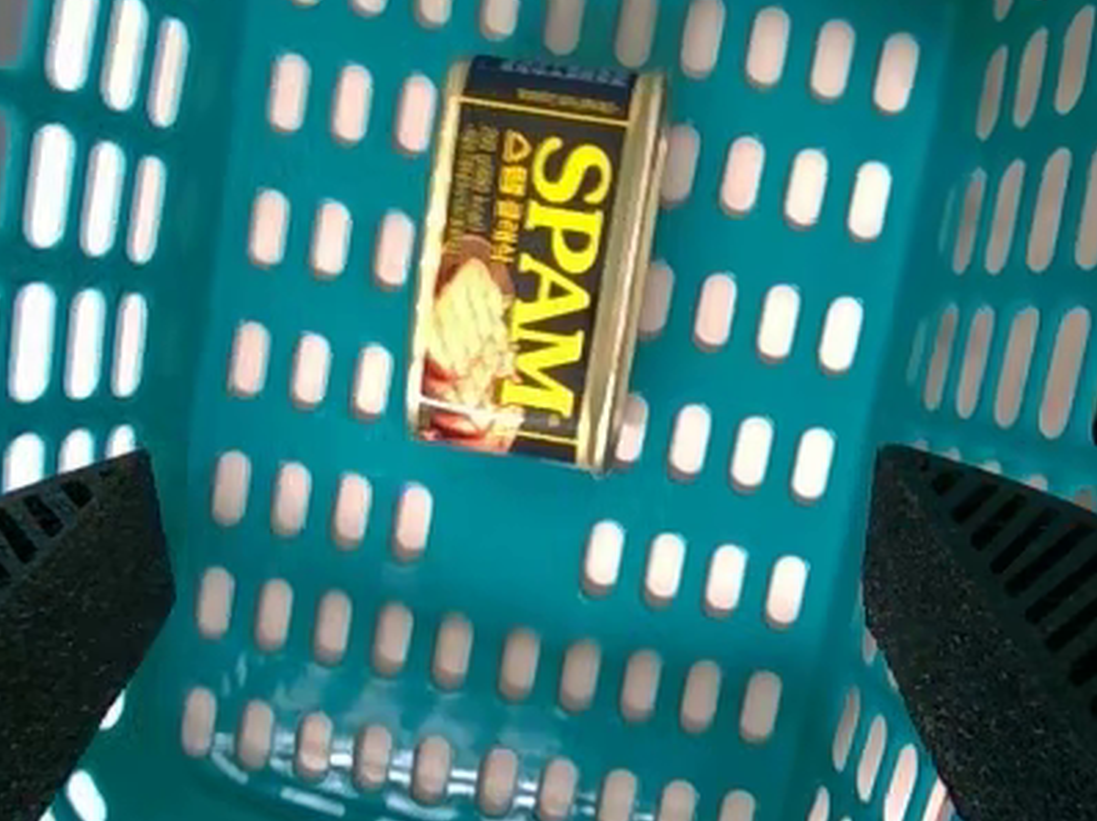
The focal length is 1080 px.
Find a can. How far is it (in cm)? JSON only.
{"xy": [549, 152], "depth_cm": 24.8}
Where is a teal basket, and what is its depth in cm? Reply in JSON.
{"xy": [508, 803], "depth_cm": 32.6}
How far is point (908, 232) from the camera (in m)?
0.301
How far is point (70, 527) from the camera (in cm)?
11.1
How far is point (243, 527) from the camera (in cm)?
31.7
